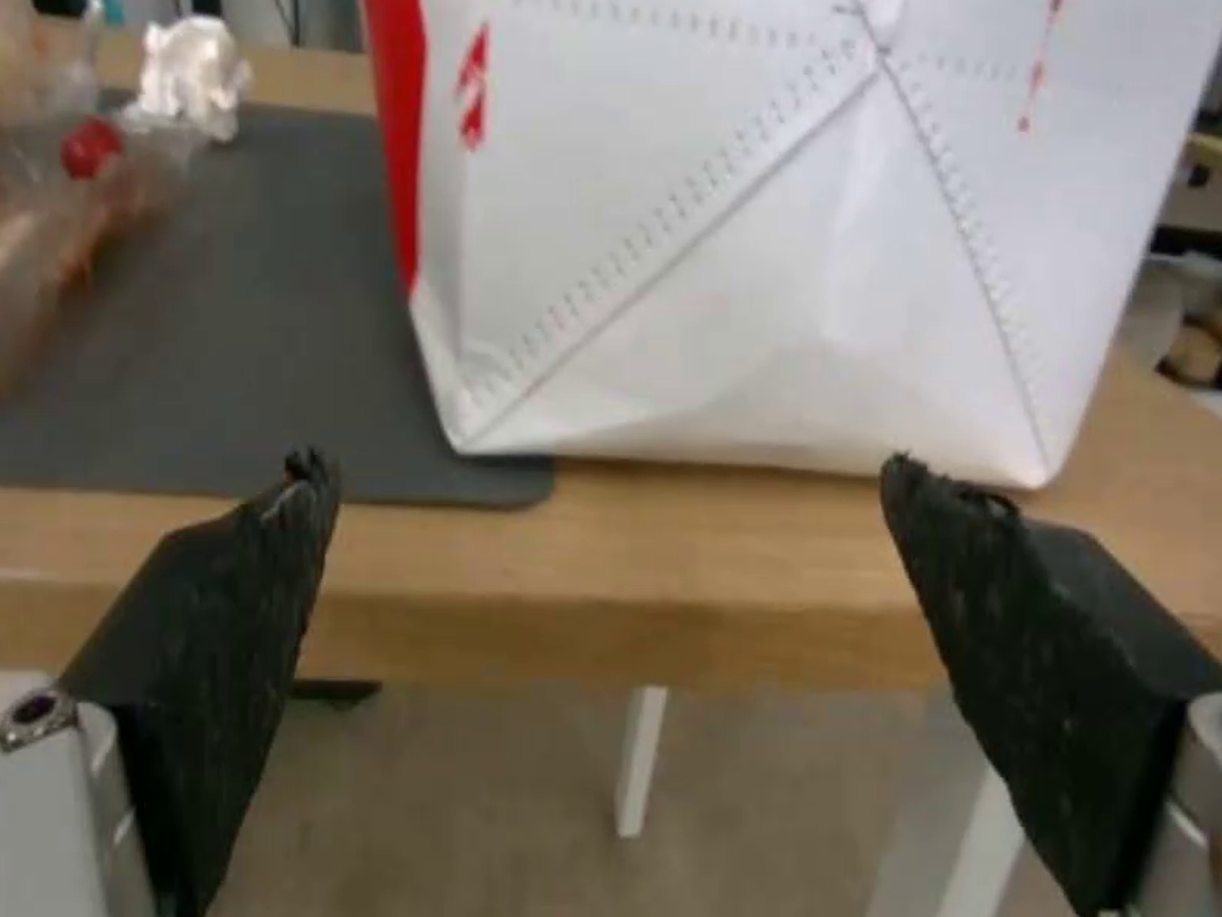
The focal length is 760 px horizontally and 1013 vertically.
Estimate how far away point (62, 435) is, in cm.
21.4
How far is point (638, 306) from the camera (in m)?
0.209
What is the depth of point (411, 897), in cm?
102.0
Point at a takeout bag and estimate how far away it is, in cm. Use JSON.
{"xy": [805, 197], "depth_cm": 19.8}
